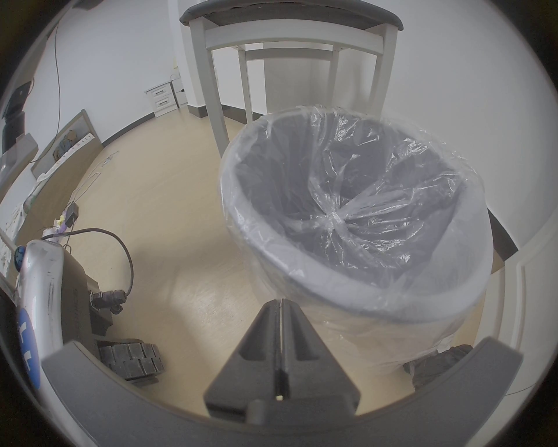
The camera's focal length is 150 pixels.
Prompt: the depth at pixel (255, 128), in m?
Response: 0.126 meters or so.

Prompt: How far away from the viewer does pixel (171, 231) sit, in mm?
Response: 352 millimeters, roughly.

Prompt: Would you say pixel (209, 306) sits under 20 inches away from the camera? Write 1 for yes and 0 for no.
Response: 1

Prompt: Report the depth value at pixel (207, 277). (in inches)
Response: Looks like 11.0 inches.

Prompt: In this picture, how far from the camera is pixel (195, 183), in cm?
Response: It's roughly 46.6 centimeters from the lens.

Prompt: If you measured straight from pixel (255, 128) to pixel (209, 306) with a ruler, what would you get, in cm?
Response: It's about 29.3 centimeters.

